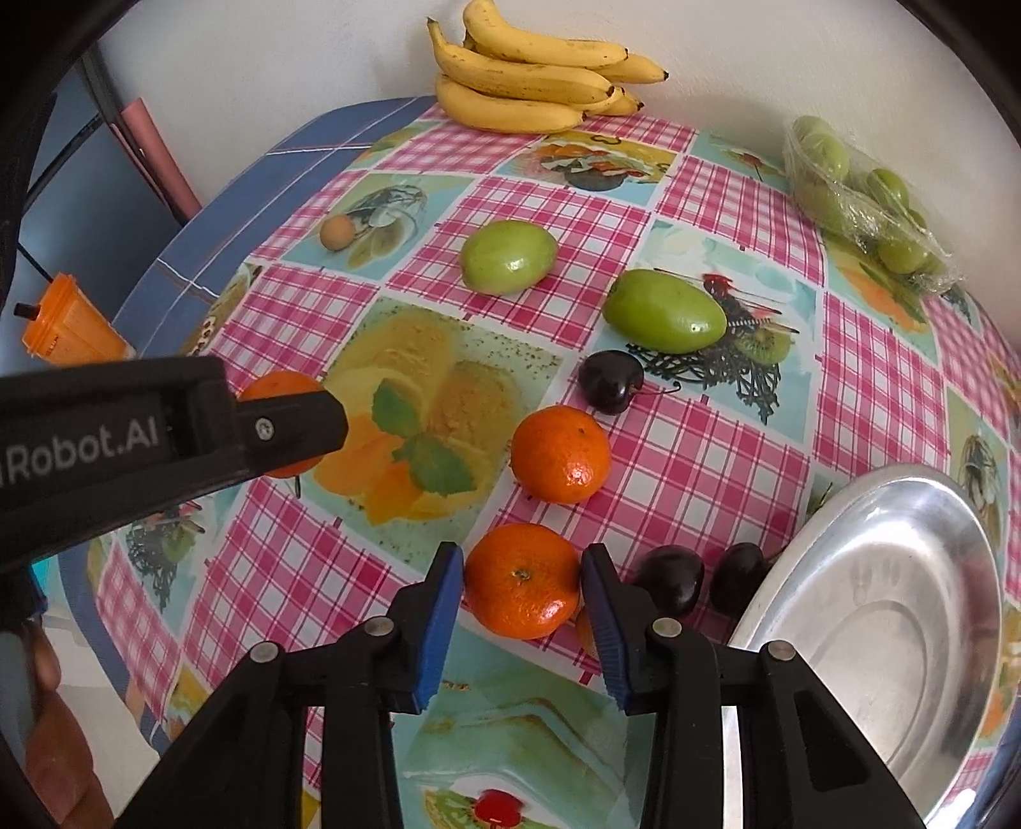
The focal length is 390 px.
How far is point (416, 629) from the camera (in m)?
0.08
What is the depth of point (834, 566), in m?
0.13
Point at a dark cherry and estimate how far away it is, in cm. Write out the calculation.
Location: (611, 378)
Opposite edges: (584, 360), (633, 396)
Apparent size = √((633 − 584)² + (396 − 360)²) = 61 px
Real size ≈ 2.5 cm
Distance from the camera = focal length × real size ÷ apparent size = 390 × 2.5 ÷ 61 = 16.0 cm
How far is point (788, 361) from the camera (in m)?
0.17
